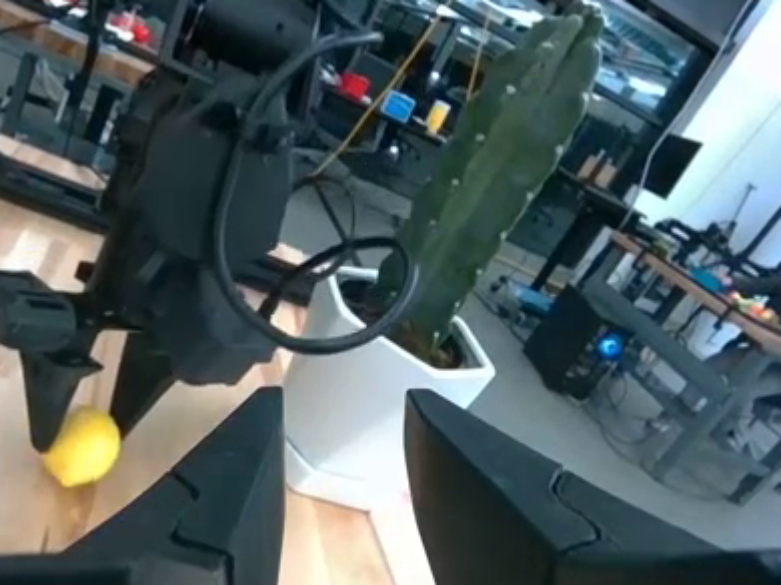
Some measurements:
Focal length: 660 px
### State the lateral offset of the lemon with respect to the gripper tips.
left: 132mm

### Is the gripper going to be short of the lemon even after moving 440mm in the direction it points? (yes/no)
no

### Wrist camera view: which way, up or down, to aim the gripper at the lemon?
down

